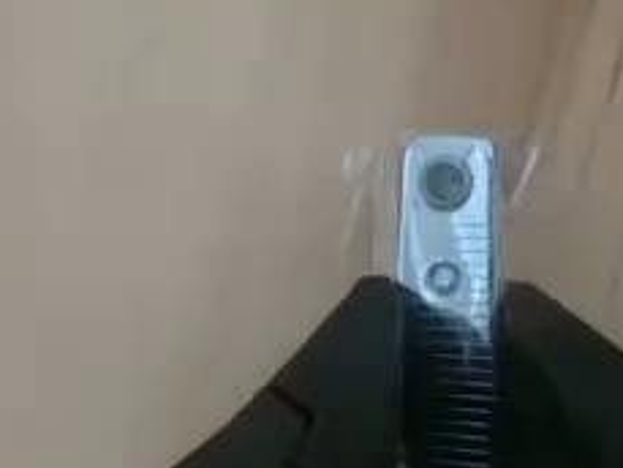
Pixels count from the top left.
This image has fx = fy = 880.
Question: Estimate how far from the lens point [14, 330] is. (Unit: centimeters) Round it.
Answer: 13 centimeters

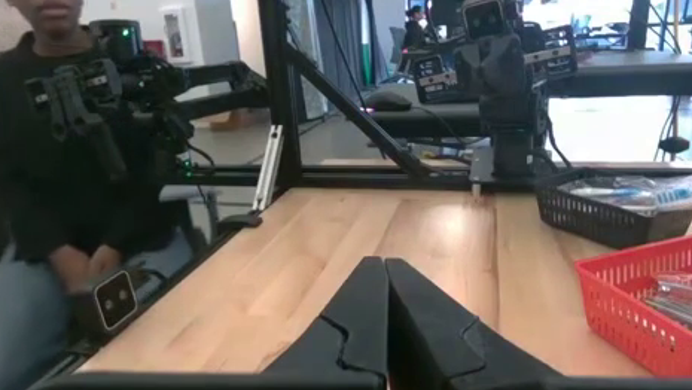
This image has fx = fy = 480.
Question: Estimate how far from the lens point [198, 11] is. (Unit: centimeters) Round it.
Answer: 469 centimeters

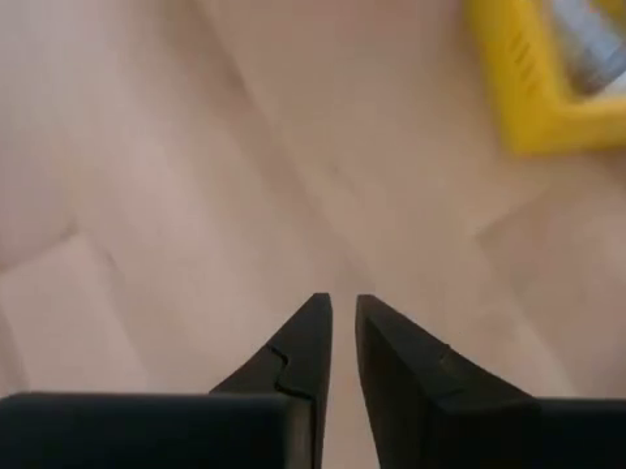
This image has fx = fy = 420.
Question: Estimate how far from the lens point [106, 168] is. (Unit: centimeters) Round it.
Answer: 18 centimeters

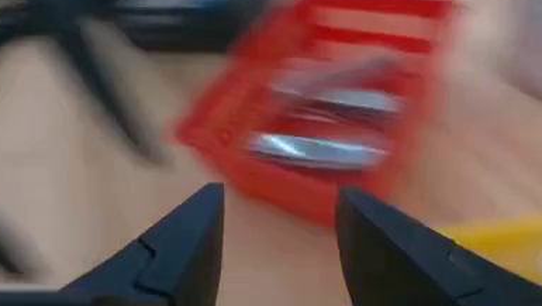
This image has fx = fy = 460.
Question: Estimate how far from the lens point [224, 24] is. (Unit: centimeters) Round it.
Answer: 35 centimeters

